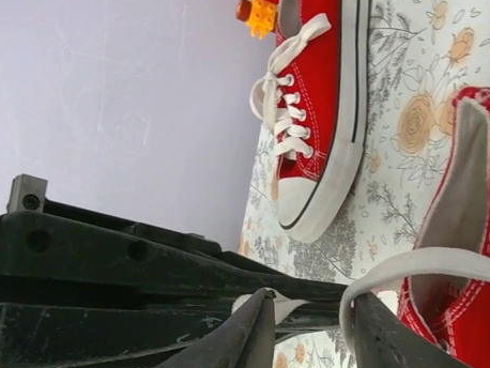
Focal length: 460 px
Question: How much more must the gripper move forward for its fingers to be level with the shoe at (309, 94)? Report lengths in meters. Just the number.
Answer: 0.242

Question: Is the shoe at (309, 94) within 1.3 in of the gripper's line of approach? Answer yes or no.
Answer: no

